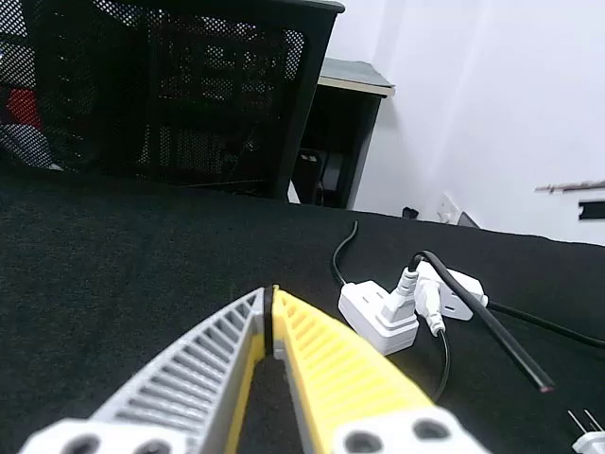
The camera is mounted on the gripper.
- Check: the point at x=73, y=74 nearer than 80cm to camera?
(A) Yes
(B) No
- A
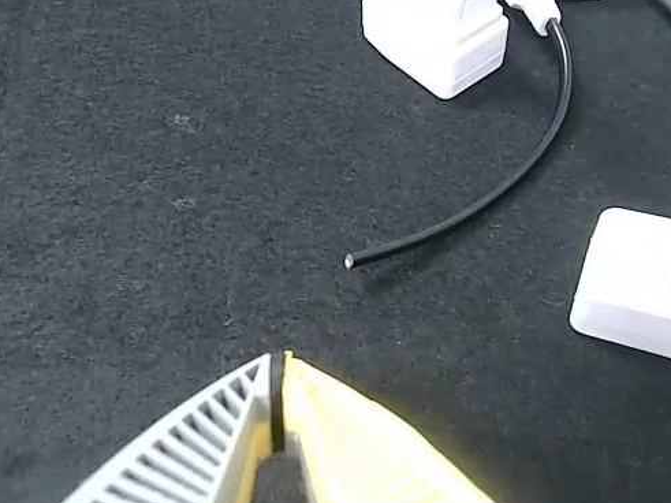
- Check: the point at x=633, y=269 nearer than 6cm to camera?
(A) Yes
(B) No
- B
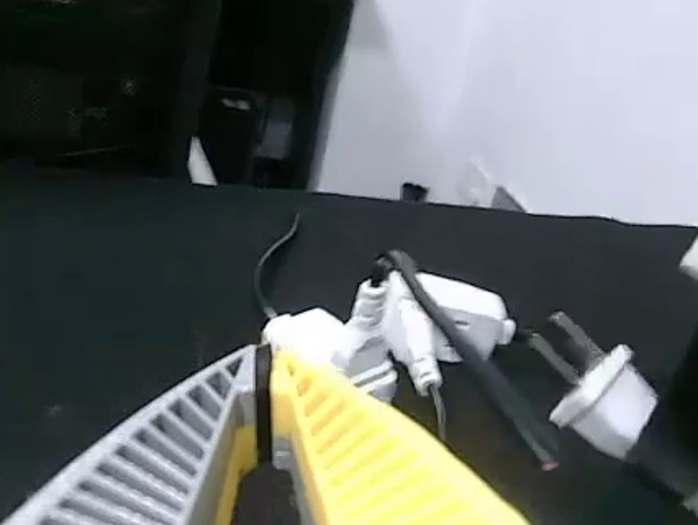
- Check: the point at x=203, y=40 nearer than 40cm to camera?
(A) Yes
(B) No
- B
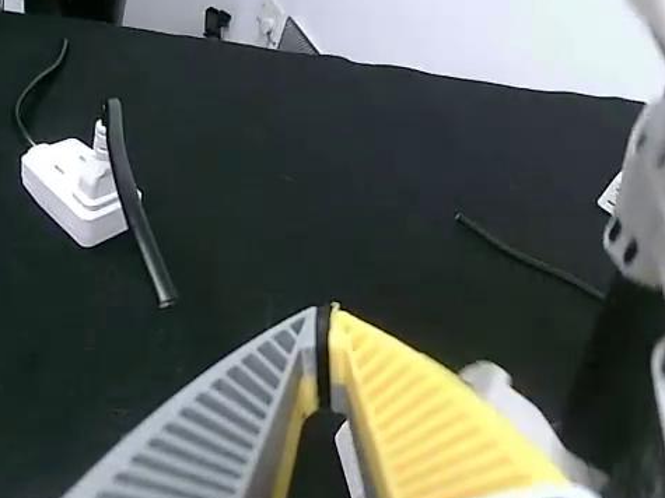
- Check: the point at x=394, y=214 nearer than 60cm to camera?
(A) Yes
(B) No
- A
